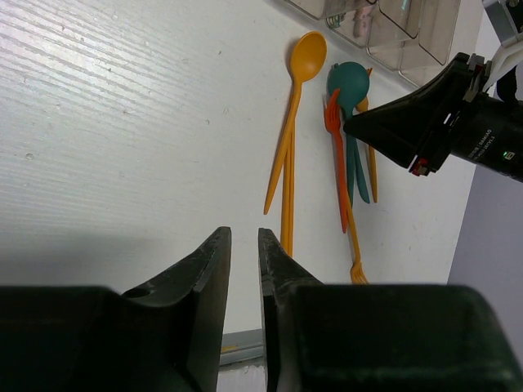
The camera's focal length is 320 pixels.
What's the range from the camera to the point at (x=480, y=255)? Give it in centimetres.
71.5 cm.
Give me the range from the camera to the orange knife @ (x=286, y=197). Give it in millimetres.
326 mm.
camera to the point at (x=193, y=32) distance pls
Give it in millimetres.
238 mm.
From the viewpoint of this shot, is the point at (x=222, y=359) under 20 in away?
Yep.
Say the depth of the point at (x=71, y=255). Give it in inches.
8.4 in.
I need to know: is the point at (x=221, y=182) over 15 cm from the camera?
Yep.
